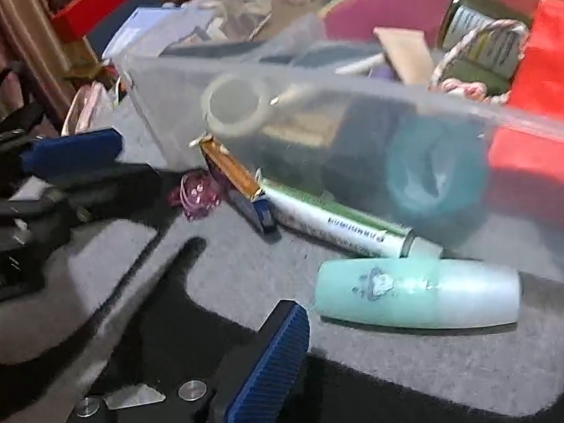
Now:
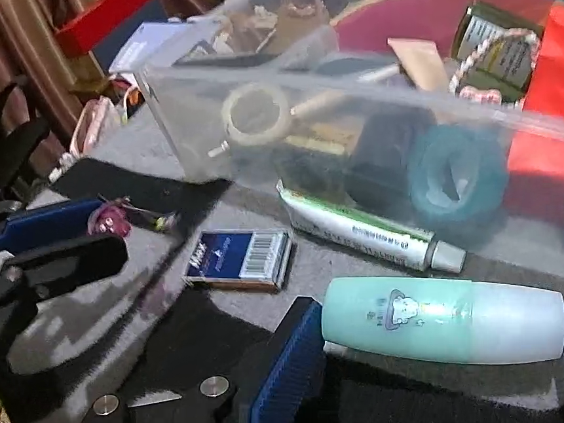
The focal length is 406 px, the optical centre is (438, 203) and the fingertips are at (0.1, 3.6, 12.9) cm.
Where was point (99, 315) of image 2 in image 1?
[80, 307]
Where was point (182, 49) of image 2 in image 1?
[171, 36]
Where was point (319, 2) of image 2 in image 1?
out of view
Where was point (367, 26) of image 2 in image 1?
[356, 14]
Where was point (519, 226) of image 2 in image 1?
[499, 223]
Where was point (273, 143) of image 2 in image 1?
[251, 133]
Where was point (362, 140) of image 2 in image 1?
[340, 131]
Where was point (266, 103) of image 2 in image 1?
[245, 93]
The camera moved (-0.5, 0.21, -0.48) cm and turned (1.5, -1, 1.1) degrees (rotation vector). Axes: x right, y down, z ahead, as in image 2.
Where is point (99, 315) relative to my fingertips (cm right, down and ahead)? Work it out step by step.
Match in image 1: (80, 307)
Lens distortion: too large to triangulate
Depth by eye: about 14.2 cm
Right of the camera: about -16.8 cm
Down from the camera: about 5.6 cm
Offset = (right, down, depth) - fingertips = (-16.8, 5.6, 14.2) - (0.1, 3.6, 12.9) = (-16.9, 2.0, 1.3) cm
Between the fingers? no
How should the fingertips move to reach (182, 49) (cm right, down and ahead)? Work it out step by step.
Match in image 1: (171, 36)
Lens distortion: too large to triangulate
Depth by eye: about 17.3 cm
Right of the camera: about -13.6 cm
Down from the camera: about -8.2 cm
Offset = (right, down, depth) - fingertips = (-13.6, -8.2, 17.3) - (0.1, 3.6, 12.9) = (-13.7, -11.8, 4.4) cm
Between the fingers? no
